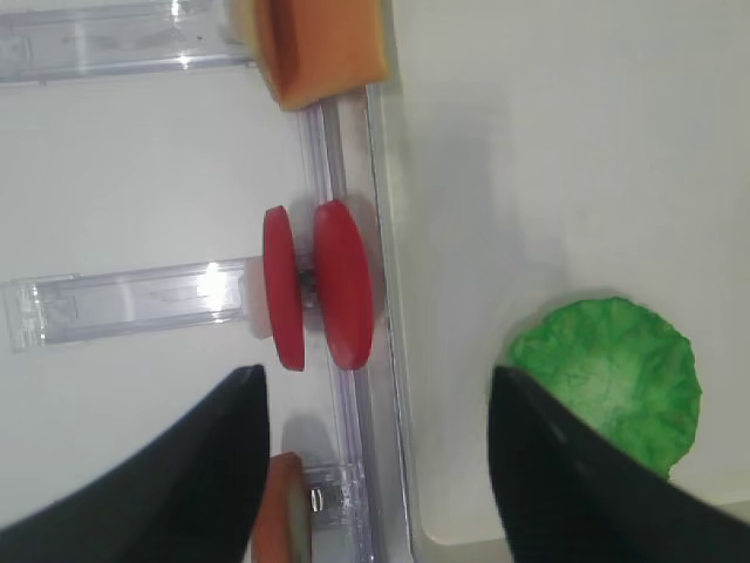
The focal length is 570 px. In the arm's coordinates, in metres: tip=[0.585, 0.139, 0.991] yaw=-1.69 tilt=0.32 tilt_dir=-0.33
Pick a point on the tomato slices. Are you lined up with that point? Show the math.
Tomato slices: pixel (322, 287)
Spot straight below the gripper: (356, 304)
Offset right in the image ≈ -0.015 m
Offset up in the image ≈ 0.002 m
Image right, in the arm's axes = (cos(yaw), sin(yaw)) = (cos(-1.69), sin(-1.69)) = (-0.119, -0.993)
Image up, in the arm's axes = (-sin(yaw), cos(yaw)) = (0.993, -0.119)
Move = offset right × image right + offset up × image up = -0.015 × (-0.119, -0.993) + 0.002 × (0.993, -0.119) = (0.004, 0.015) m
Goal = tip + move = (0.585, 0.139) + (0.004, 0.015) = (0.589, 0.154) m
Length of the move = √(0.004² + 0.015²) = 0.016 m
Lined up (within 0.02 m)? 0.016 < 0.02, so yes
